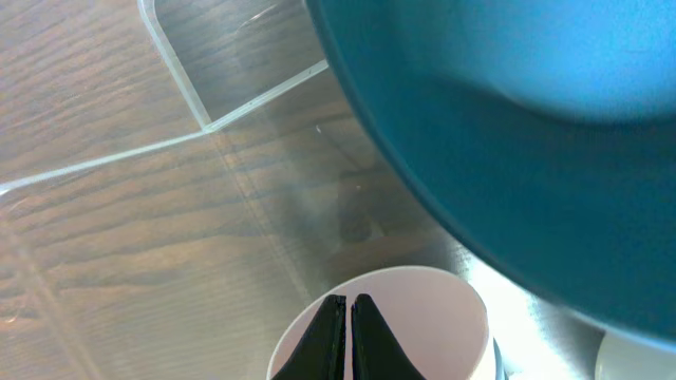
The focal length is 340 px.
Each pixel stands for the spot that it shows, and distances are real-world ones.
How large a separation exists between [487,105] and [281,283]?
128 millimetres

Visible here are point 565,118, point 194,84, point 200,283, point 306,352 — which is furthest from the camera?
point 200,283

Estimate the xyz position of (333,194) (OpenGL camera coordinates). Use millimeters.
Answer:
(-4, -2, -162)

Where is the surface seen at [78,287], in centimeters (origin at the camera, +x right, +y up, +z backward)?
(-15.1, -5.6, -19.5)

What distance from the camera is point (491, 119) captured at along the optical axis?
0.465 feet

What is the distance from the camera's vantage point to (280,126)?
0.521ft

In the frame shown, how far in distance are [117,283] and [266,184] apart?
108mm

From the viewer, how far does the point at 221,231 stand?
175mm

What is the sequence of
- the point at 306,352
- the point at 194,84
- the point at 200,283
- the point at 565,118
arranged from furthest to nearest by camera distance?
the point at 200,283 → the point at 194,84 → the point at 565,118 → the point at 306,352

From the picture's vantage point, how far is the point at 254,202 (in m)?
0.169

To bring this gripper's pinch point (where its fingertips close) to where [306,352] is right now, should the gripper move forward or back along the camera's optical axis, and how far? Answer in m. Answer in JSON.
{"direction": "back", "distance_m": 0.031}

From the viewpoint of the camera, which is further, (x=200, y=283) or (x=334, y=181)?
(x=200, y=283)

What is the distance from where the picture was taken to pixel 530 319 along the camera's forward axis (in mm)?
160

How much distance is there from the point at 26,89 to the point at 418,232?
21.1cm

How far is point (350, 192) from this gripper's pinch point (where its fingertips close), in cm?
7.3

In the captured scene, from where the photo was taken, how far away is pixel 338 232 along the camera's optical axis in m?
0.165

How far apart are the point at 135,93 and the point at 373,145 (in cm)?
11.8

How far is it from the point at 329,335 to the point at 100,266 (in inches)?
7.02

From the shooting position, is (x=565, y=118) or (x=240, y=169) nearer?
(x=565, y=118)

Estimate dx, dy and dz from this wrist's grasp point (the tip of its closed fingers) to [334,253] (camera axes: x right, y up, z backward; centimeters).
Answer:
(-0.2, 0.3, -7.3)

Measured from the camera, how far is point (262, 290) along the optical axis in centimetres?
17.8

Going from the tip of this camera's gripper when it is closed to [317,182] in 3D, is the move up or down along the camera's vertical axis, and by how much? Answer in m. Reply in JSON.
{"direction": "up", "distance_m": 0.038}

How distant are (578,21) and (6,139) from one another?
278 millimetres

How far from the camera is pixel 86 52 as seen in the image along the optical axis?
6.51 inches

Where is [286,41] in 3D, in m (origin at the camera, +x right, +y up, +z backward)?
(-0.024, 0.066, -0.151)

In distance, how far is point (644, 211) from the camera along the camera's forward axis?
13.3 centimetres

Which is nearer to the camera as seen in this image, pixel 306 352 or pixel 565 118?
pixel 306 352
